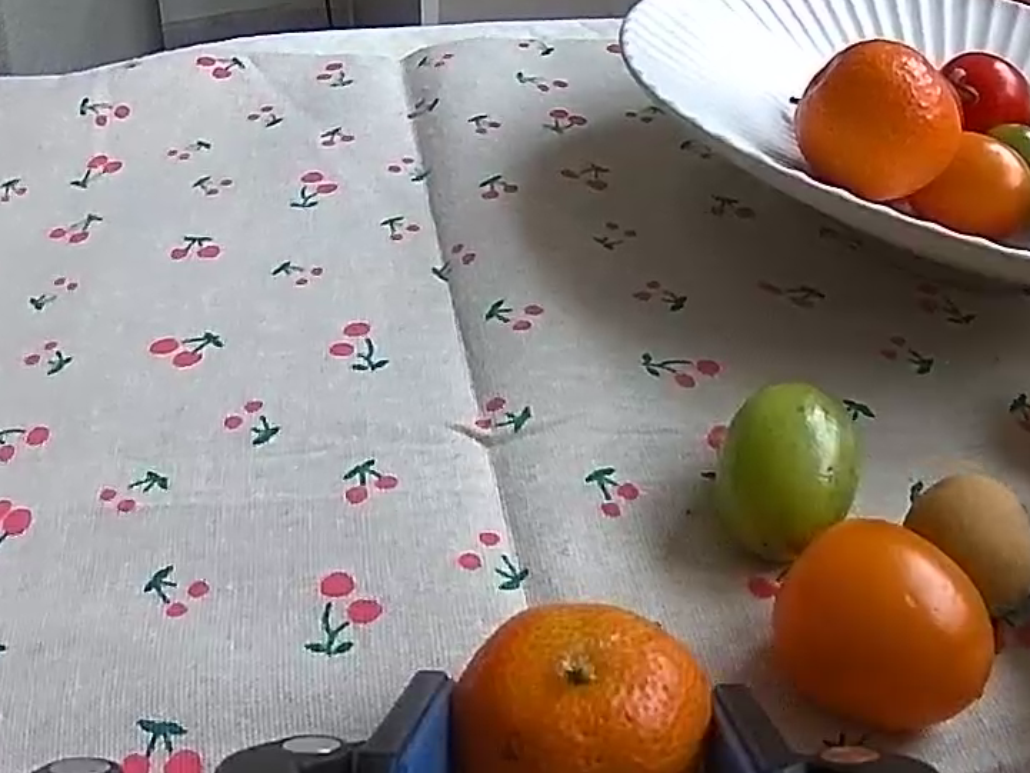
Which side of the image, right or left, is nearer to the green fruit at (790, 445)?
A. right B. left
=> A. right
Which way should the gripper drift, left or right, to bump into the green fruit at (790, 445)?
A. left B. right
=> B. right
Starting from the middle of the photo, should the arm slide right or left to avoid the orange tomato at (877, 626)?
A. right B. left
=> B. left
Which thirds line could the cherry-print cloth at (306, 355) reach without crossing the centre of the frame: right or left?
A. left B. right
=> A. left
Rotate the picture 90 degrees clockwise: which edge, bottom or top, is the cherry-print cloth at (306, 355) now closer to?
A. top B. bottom
=> A. top
